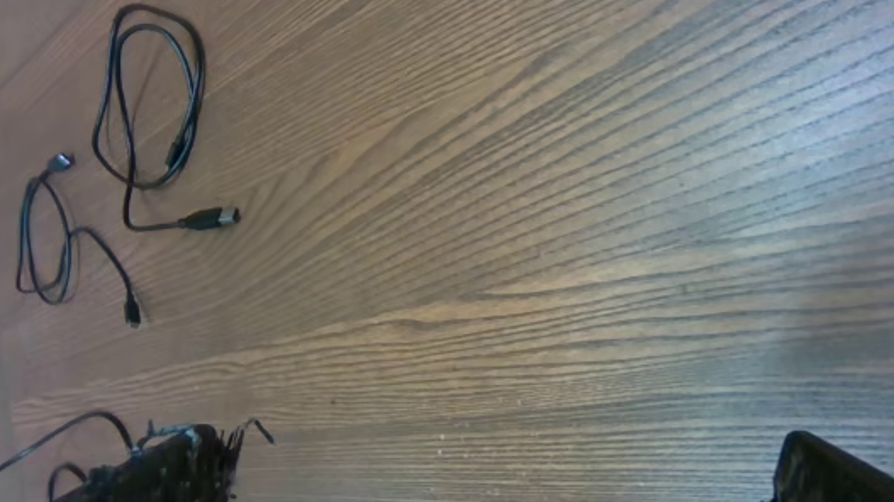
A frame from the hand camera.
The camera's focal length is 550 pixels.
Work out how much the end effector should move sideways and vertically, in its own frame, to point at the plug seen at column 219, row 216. left: 9.4 inches / down: 3.3 inches
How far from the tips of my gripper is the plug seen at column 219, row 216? ~16.8 inches
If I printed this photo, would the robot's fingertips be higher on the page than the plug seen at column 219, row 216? no
